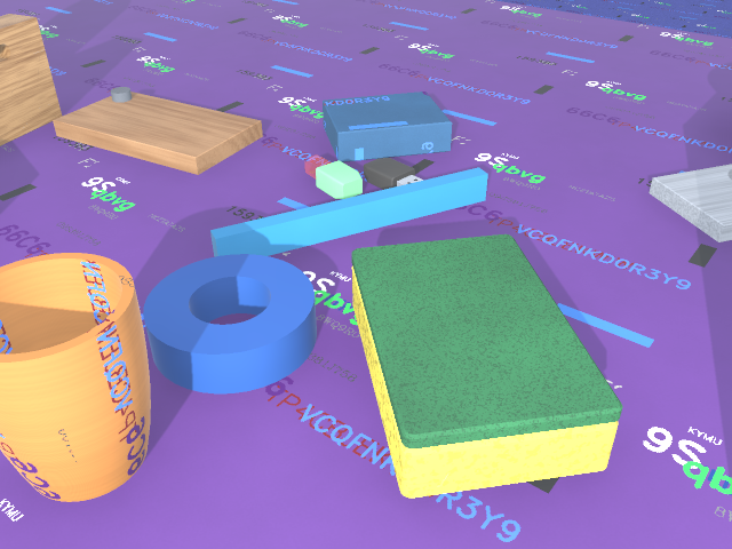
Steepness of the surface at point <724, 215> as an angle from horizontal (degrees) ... 0°
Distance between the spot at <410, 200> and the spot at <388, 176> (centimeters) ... 3.2cm
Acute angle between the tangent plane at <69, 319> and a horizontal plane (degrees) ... 87°
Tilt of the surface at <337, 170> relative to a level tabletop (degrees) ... 0°
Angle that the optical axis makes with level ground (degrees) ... 34°
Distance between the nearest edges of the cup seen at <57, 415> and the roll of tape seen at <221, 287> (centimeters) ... 1.7cm
